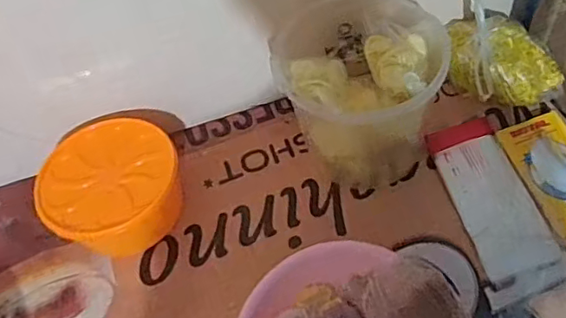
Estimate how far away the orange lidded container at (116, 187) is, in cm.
84.2
